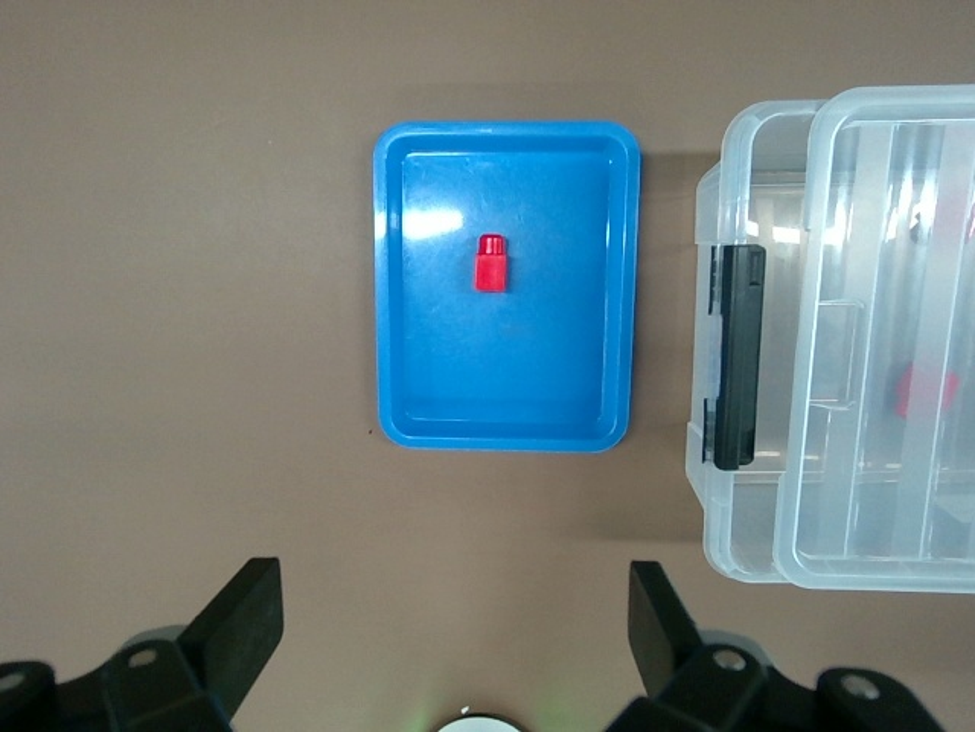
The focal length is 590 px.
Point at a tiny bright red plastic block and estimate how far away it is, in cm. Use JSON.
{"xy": [492, 258], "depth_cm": 59.2}
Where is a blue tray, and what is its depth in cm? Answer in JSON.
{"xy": [523, 366], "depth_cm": 64.4}
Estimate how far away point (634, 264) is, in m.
0.60
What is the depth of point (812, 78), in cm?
58.1
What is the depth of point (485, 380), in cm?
64.8
